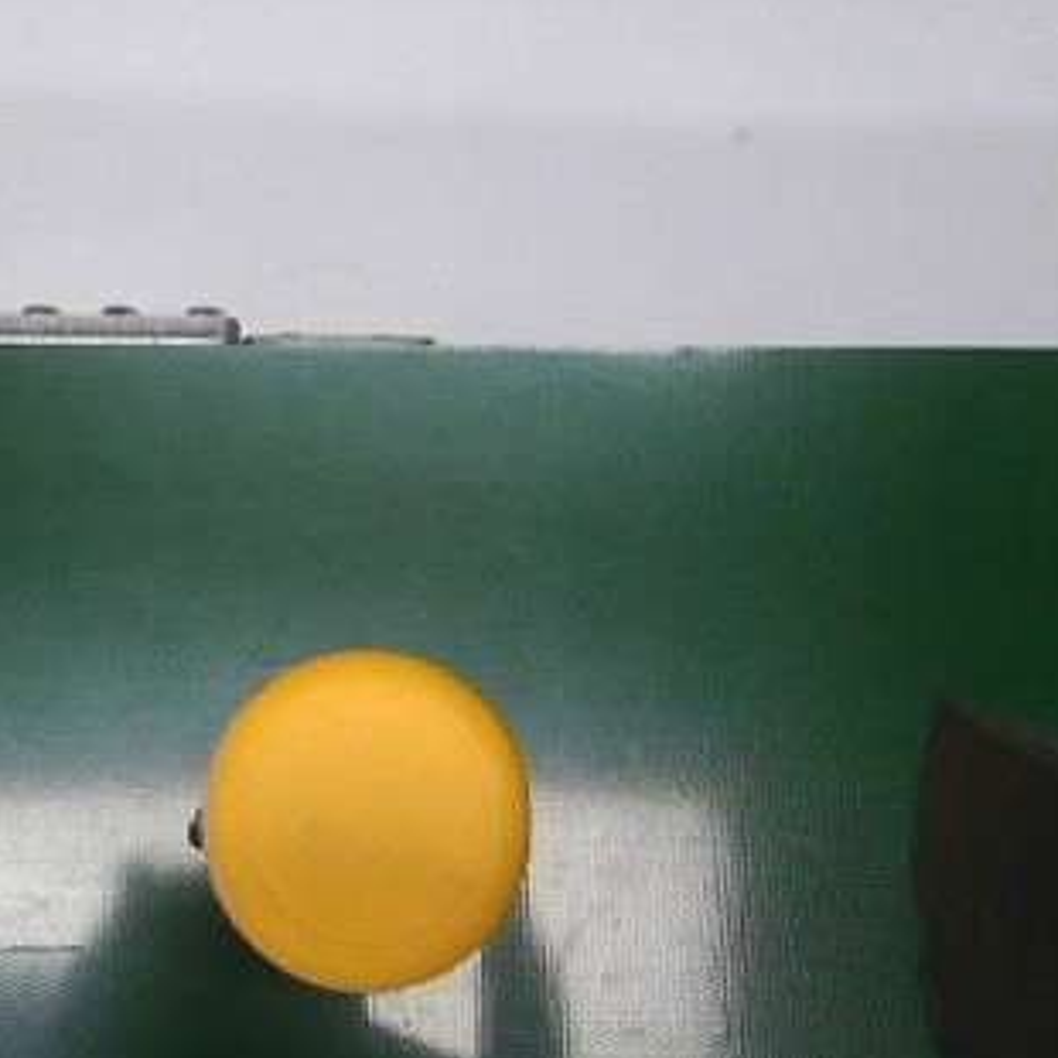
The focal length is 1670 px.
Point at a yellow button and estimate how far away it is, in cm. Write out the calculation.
Pixel: (366, 800)
Edge pixels: (366, 650), (366, 991)
Size in the image = 991 - 650 = 341 px
Physical size ~ 3.4 cm
Distance = focal length * physical size / size in the image = 1670 * 3.4 / 341 = 16.7 cm
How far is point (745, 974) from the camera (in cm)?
25.8
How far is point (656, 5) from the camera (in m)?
0.374
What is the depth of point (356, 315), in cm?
35.3
